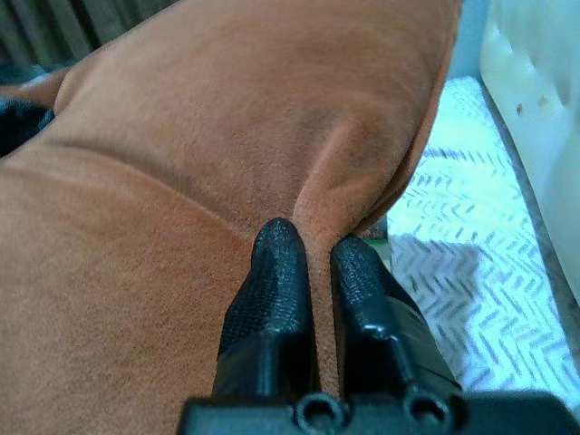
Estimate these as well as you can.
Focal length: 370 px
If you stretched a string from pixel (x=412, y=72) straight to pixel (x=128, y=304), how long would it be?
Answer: ~133 millimetres
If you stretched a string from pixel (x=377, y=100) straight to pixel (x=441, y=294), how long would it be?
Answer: ~401 millimetres
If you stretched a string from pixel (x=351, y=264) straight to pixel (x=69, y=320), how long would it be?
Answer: ~81 millimetres
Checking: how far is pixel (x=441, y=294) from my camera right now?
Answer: ~467 millimetres
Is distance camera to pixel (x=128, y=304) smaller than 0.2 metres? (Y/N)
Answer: Y
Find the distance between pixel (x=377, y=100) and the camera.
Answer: ~129 millimetres
